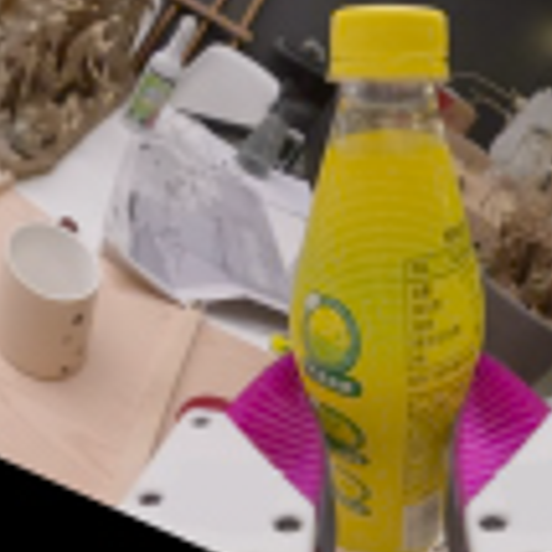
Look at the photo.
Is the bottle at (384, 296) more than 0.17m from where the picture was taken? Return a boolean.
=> False
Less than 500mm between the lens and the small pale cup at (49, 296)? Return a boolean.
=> True
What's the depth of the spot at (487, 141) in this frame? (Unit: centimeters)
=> 242cm or so.
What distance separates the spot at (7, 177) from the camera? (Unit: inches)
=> Around 18in.
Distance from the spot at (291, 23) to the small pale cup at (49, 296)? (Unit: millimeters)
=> Around 2325mm.
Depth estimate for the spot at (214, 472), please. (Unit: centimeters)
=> Its depth is about 9cm.
